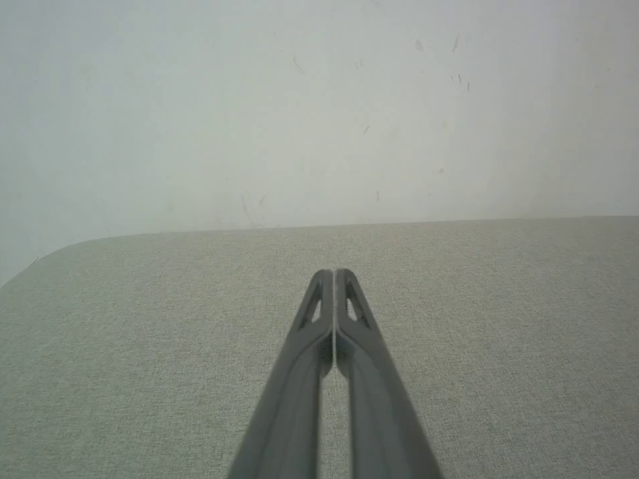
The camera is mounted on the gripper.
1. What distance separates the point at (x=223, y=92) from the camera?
Approximately 562mm.
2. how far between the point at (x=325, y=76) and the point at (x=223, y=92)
About 174mm apart.
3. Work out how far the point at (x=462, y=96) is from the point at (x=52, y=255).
Somewhere around 710mm.
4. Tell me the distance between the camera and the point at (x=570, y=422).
About 215mm.
